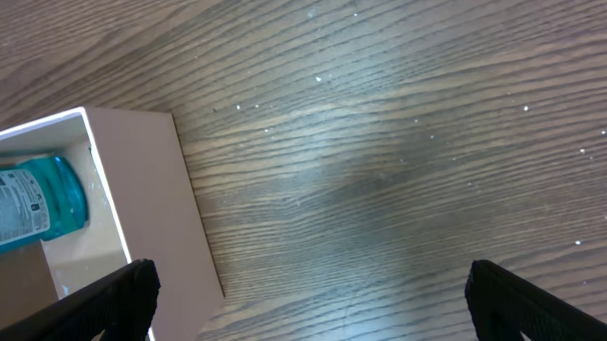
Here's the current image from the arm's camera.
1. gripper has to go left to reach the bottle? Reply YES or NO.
YES.
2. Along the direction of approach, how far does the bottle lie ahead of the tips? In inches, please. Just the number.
6.5
